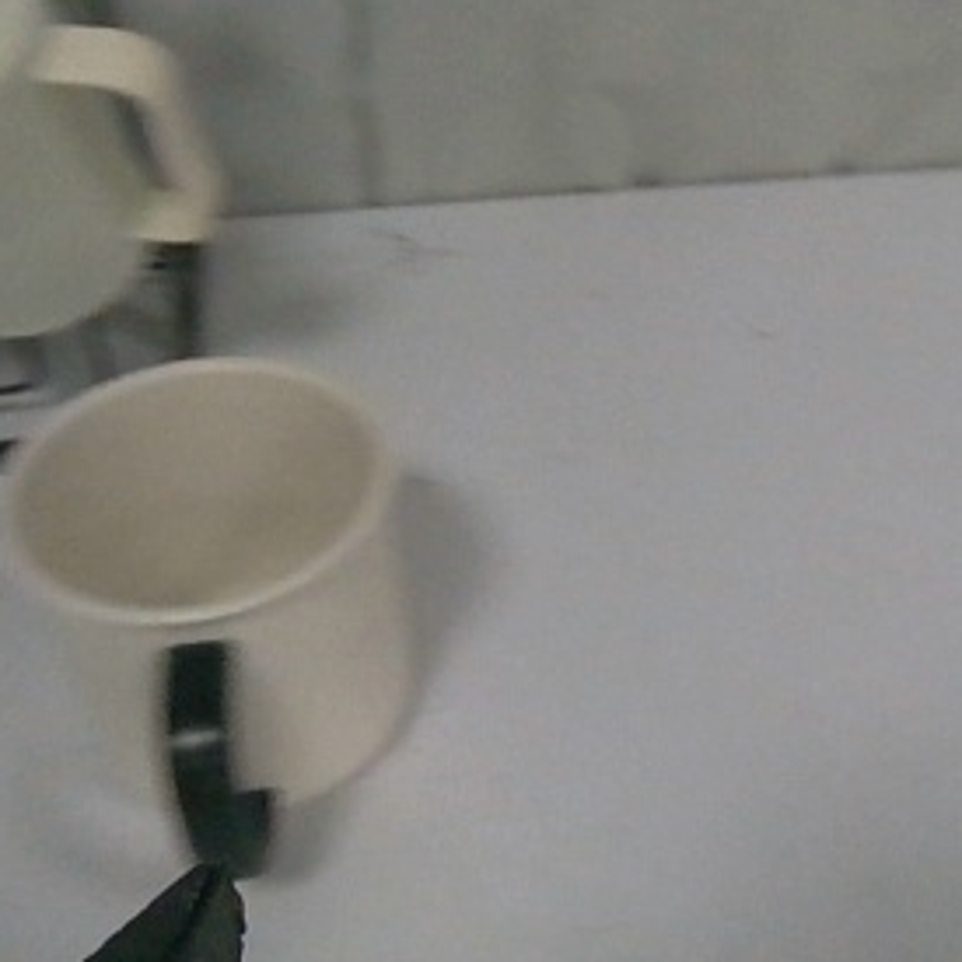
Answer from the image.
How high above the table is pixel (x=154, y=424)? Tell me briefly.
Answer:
It's 0.074 m up.
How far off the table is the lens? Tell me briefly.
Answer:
It's 0.313 m up.
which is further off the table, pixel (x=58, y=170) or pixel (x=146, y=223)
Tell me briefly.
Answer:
It's pixel (x=58, y=170).
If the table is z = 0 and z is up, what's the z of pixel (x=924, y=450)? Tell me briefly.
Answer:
It's 0.000 m up.
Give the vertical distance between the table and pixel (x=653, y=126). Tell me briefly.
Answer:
It's 0.032 m up.
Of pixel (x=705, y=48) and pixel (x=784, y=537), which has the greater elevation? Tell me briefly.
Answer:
It's pixel (x=705, y=48).
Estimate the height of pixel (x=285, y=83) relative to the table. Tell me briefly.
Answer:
It's 0.063 m up.
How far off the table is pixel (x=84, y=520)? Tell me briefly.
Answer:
Its height is 0.060 m.
